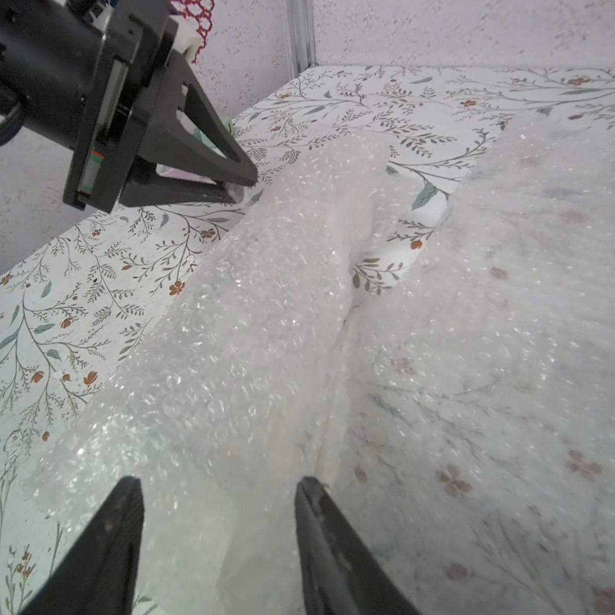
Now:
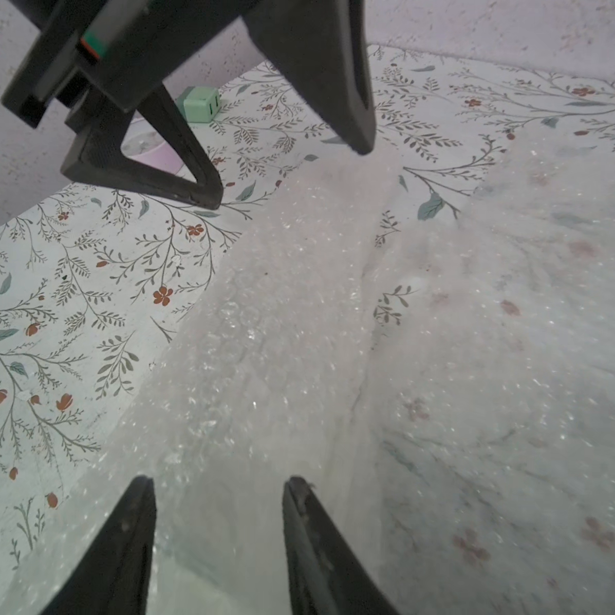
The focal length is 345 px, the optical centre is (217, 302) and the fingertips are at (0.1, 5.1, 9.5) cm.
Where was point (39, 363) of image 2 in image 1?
[71, 349]
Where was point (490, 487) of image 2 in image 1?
[473, 428]
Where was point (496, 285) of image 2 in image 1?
[484, 255]
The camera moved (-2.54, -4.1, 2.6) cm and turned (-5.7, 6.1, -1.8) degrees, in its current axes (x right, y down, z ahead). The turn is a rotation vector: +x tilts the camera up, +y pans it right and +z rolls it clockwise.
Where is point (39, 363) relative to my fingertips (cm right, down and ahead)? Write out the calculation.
Match in image 1: (71, 349)
Lens distortion: small
With the camera's turn undone = (71, 349) rotated by (5.7, -6.1, 1.8) degrees = (26, 311)
Shift in y = 311 - 363 = -52 px
Pixels from centre = 311 - 302 = 9 px
Depth = (focal length * move down - pixels from centre * move ahead) / shift = (345 * (-4.1) - 9 * 2.6) / (-52) = (-1414.5 - 23.4) / (-52) = -1437.9 / (-52) = 27.7 cm
Right of the camera: about -14.3 cm
Down from the camera: about 4.5 cm
Offset = (right, down, depth) - fingertips = (-14.3, 4.5, 27.7) - (0.1, 5.1, 9.5) = (-14.4, -0.6, 18.2) cm
Would the fingertips close on that exact spot? no
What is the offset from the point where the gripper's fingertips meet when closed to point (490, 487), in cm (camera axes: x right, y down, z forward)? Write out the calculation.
Match in image 1: (473, 428)
Lens distortion: small
With the camera's turn undone = (473, 428) rotated by (5.7, -6.1, 1.8) degrees = (410, 390)
Shift in y = 390 - 487 = -97 px
Pixels from centre = 390 - 302 = 88 px
Depth = (focal length * move down - pixels from centre * move ahead) / shift = (345 * (-4.1) - 88 * 2.6) / (-97) = (-1414.5 - 228.8) / (-97) = -1643.3 / (-97) = 16.9 cm
Right of the camera: about 13.4 cm
Down from the camera: about 8.5 cm
Offset = (right, down, depth) - fingertips = (13.4, 8.5, 16.9) - (0.1, 5.1, 9.5) = (13.3, 3.4, 7.4) cm
Would the fingertips close on that exact spot? no
